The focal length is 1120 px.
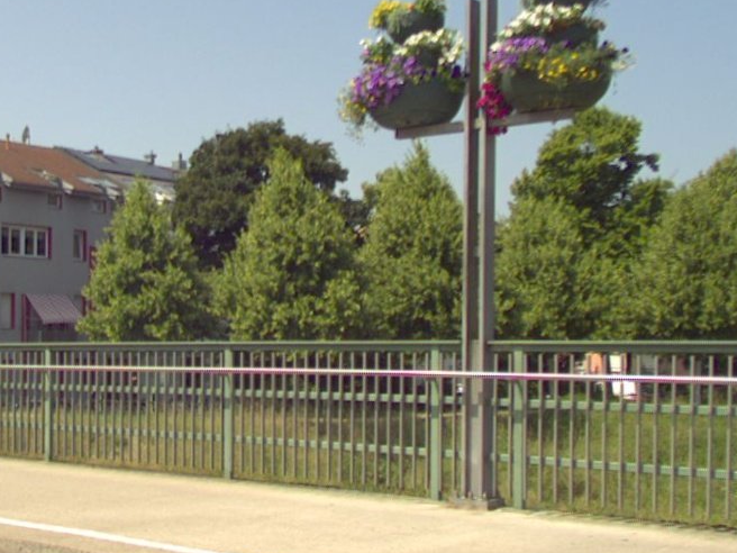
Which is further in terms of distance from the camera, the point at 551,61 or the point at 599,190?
the point at 599,190

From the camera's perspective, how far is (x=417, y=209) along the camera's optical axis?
41.1 m

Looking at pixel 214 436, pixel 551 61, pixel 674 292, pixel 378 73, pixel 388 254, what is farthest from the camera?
pixel 674 292

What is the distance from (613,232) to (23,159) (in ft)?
103

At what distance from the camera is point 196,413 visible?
10812 mm

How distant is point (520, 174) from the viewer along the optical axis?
58709 millimetres

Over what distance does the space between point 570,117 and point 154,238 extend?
30782 mm

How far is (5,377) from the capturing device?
534cm

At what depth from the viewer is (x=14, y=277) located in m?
52.9

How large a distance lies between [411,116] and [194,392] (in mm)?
3314

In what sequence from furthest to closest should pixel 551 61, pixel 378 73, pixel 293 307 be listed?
pixel 293 307 → pixel 378 73 → pixel 551 61

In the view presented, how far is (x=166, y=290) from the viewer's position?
3773 cm

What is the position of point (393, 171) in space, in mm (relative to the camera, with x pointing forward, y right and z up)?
(41937, 779, 3674)

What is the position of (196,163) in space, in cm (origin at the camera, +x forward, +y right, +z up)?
(5210, -794, 513)

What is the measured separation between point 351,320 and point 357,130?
24.0 m

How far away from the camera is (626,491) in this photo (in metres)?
8.85

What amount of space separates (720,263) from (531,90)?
42279mm

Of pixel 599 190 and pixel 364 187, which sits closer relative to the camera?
pixel 364 187

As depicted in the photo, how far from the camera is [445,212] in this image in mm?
40963

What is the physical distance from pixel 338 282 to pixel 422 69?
25.7m

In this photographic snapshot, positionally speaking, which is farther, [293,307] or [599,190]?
[599,190]

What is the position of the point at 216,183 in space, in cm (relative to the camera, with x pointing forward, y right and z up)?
(5019, -672, 403)

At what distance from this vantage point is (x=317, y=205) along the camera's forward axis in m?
36.3
